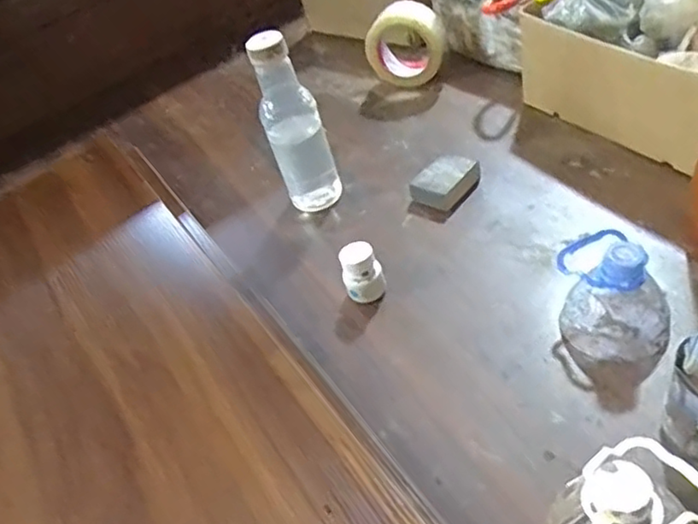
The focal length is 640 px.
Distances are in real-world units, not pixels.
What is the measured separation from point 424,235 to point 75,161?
1.873 feet

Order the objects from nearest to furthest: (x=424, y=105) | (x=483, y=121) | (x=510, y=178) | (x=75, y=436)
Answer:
(x=75, y=436), (x=510, y=178), (x=483, y=121), (x=424, y=105)

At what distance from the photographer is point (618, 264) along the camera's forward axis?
503mm

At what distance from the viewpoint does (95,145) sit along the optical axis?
0.962 m

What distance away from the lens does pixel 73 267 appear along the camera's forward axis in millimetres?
786

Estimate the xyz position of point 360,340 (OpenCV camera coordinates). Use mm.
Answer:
(11, 77, 626)

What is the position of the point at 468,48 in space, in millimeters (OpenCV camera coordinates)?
(168, -299, 898)

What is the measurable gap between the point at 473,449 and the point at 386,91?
22.24 inches

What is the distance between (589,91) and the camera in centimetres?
70.5

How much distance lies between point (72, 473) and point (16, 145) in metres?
0.763

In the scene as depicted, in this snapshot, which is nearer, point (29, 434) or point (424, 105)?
point (29, 434)

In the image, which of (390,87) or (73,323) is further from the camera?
(390,87)

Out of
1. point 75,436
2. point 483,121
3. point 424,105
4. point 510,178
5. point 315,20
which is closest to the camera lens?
point 75,436

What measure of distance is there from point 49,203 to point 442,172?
606 millimetres

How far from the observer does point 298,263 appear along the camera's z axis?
70.6 cm

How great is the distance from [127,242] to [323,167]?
0.257 metres

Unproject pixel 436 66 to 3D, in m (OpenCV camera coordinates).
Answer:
(0.119, -0.263, 0.863)

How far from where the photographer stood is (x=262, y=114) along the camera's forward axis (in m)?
0.698

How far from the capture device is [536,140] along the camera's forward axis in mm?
760

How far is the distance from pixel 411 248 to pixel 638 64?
295 millimetres

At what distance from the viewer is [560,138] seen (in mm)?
750

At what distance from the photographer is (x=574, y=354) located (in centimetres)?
55.1

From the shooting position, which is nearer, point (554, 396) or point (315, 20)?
point (554, 396)
